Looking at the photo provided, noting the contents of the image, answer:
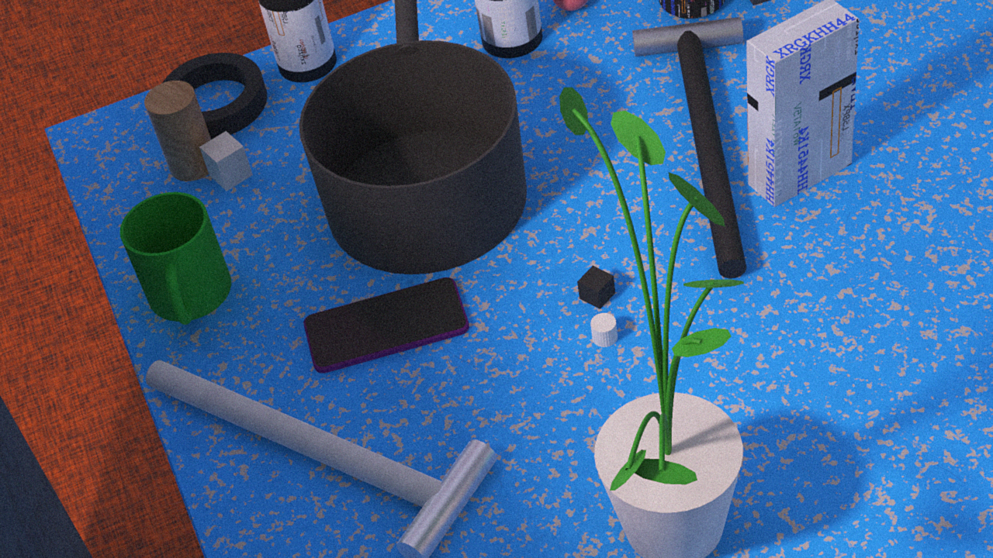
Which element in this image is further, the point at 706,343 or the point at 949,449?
the point at 949,449

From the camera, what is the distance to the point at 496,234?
147.8 cm

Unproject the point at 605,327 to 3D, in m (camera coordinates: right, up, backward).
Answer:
(0.094, -0.042, -1.377)

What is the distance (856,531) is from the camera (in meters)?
1.234

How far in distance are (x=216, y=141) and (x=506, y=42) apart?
1.035 feet

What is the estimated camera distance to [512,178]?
146.2cm

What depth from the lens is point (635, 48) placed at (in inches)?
64.04

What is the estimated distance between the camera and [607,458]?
3.898 feet

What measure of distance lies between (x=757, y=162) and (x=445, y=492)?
17.15 inches

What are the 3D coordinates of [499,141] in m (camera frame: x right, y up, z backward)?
(0.003, 0.122, -1.413)

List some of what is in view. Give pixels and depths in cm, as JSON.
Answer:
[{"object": "box", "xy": [801, 101], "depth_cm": 140.0}, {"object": "phone", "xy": [385, 325], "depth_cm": 142.7}]

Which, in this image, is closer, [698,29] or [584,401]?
[584,401]

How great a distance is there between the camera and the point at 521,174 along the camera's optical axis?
1491mm

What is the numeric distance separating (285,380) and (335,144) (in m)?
0.261

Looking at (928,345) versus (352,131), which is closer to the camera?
(928,345)

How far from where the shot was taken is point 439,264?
4.813 ft

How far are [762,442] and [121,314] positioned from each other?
1.981 feet

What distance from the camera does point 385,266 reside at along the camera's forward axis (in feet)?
4.843
